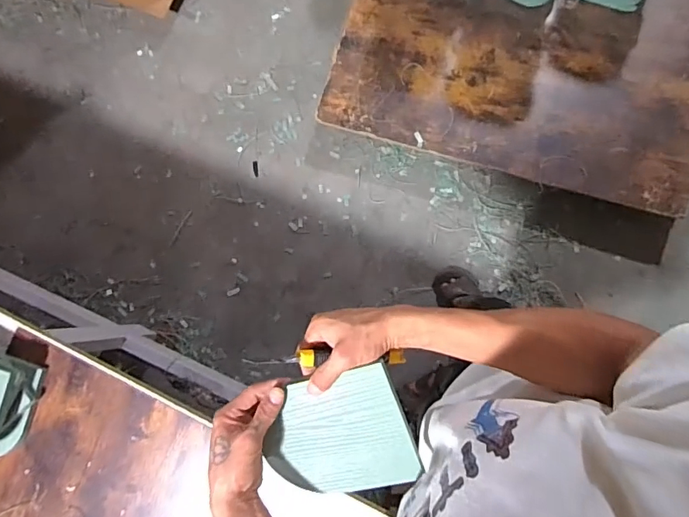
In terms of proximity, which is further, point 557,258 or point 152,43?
point 152,43

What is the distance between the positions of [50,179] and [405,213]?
52.93 inches

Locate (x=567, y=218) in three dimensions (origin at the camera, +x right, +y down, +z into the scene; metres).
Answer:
(0.729, -0.131, 1.543)

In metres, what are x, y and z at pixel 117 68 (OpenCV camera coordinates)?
(-0.875, -0.731, 1.815)

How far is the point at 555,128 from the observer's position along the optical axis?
147.2cm

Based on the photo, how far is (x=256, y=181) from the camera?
1692 millimetres

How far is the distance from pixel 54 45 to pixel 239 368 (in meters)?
1.465

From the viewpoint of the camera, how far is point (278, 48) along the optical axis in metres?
1.759

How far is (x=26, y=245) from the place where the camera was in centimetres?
171.3

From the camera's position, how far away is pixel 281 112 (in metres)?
1.715

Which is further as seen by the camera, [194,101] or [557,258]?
[194,101]

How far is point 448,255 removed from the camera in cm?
158.9

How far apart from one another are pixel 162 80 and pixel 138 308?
85.7 cm

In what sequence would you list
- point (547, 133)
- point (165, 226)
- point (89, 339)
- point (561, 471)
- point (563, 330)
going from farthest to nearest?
point (165, 226), point (547, 133), point (89, 339), point (563, 330), point (561, 471)

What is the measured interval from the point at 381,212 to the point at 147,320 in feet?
2.940

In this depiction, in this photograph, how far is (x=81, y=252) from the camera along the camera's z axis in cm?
168.1

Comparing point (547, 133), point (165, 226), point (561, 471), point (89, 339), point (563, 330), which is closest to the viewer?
point (561, 471)

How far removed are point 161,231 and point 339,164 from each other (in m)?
0.684

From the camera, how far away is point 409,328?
0.492m

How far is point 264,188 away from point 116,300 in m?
0.653

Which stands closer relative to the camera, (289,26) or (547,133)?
(547,133)

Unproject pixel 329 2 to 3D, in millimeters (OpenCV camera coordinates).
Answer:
(-56, -957, 1758)

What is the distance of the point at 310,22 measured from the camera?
1745 millimetres
